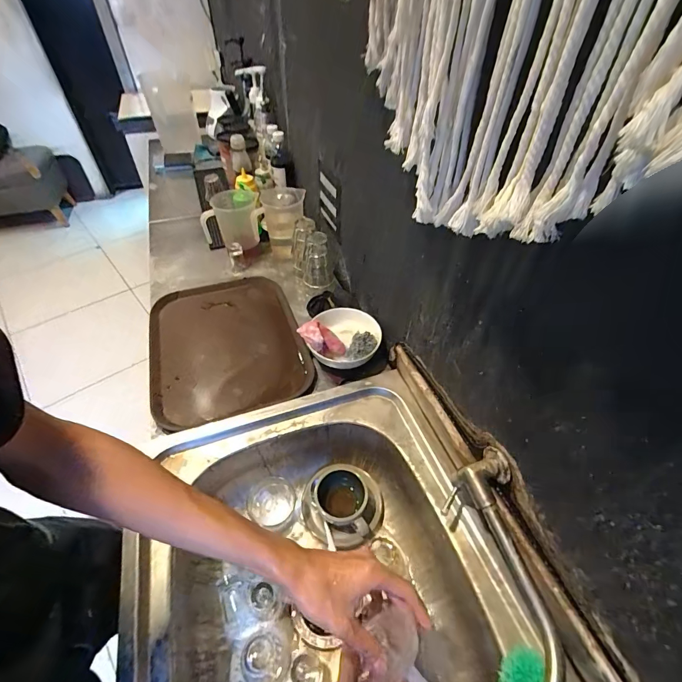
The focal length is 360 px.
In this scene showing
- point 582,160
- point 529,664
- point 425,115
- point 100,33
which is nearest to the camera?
point 582,160

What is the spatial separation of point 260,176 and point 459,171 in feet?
2.84

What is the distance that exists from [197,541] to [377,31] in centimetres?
52.3

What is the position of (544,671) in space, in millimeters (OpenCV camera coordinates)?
(213, 346, 377)

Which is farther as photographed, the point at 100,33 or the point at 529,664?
the point at 100,33

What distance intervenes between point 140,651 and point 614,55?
0.67 m

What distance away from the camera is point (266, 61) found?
1.00 meters

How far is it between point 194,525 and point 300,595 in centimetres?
12.1

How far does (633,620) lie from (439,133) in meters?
0.47

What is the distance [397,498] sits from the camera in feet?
2.11

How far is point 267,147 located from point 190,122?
57.2cm

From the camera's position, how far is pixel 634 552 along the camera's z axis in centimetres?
30.9

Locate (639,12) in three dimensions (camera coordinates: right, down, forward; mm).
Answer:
(138, -152, 166)

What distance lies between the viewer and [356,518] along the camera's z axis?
589 mm

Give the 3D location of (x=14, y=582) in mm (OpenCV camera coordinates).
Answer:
(-330, 245, 365)

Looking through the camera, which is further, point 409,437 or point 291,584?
point 409,437

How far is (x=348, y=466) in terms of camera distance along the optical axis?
0.68 meters

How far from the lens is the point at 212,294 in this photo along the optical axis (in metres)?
0.89

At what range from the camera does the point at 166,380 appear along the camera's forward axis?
703 millimetres

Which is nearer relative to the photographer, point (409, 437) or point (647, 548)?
point (647, 548)

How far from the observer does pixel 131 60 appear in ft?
5.71

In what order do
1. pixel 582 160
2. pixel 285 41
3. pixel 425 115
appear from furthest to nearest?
pixel 285 41 > pixel 425 115 > pixel 582 160

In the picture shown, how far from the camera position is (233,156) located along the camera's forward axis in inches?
40.17
